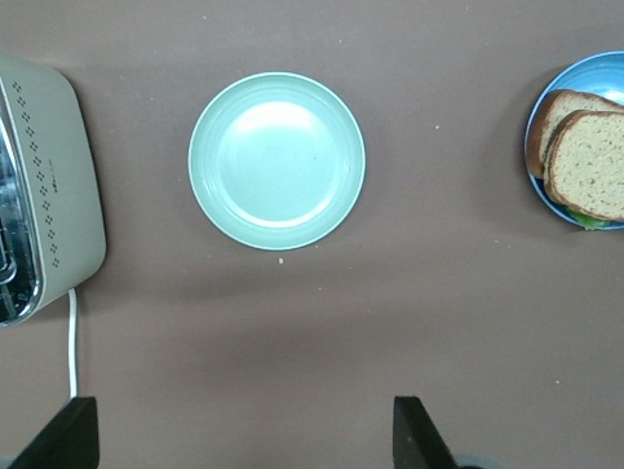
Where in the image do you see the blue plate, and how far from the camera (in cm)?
(623, 70), 58.0 cm

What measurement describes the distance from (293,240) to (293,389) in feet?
0.630

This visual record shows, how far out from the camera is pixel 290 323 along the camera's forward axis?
2.020 feet

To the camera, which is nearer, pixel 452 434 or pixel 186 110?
pixel 186 110

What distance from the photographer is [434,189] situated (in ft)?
1.963

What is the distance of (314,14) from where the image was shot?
0.556 meters

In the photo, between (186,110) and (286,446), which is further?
(286,446)

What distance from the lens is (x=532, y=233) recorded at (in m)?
0.615

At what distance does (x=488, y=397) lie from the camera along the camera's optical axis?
647 mm

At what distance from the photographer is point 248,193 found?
57.9cm

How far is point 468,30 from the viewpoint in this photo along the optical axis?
570 mm

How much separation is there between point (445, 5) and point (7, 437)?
2.459ft

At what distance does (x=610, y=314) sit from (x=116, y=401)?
62.1cm

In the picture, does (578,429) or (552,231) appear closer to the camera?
(552,231)

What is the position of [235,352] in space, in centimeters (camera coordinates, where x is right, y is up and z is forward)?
(-9.5, -14.5, 61.8)

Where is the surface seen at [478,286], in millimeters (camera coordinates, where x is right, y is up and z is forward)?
(201, -62, 622)

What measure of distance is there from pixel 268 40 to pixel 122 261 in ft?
1.022

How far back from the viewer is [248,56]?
1.834ft
